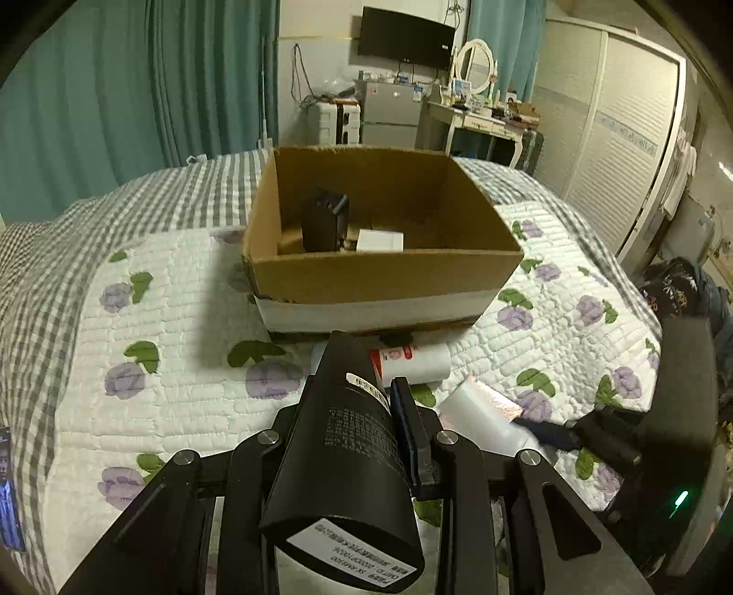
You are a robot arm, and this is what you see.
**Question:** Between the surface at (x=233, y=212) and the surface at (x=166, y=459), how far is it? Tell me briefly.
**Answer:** It comes to 0.308 meters.

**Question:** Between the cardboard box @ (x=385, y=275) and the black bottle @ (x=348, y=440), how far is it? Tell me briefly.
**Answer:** It comes to 0.133 meters.

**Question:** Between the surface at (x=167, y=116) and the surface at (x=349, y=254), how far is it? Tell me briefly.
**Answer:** It comes to 2.256 meters.

